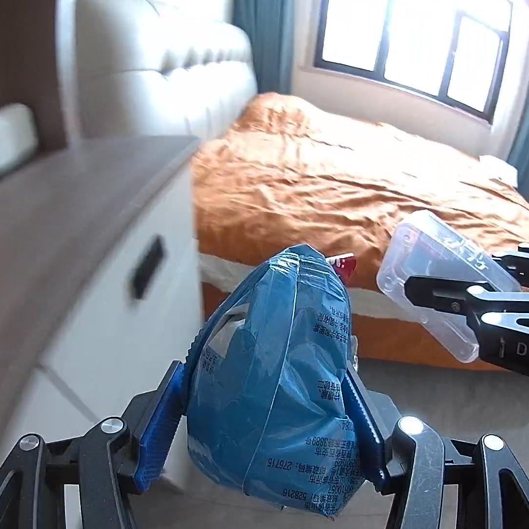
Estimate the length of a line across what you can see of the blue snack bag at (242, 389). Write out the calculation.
True span ≈ 5.5 cm
Endpoints: (186, 396), (347, 377)
Span in pixels = sqrt((347 - 186)^2 + (396 - 377)^2) = 162 px
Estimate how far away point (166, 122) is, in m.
0.631
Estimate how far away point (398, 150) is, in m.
1.338
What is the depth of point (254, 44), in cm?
153.6
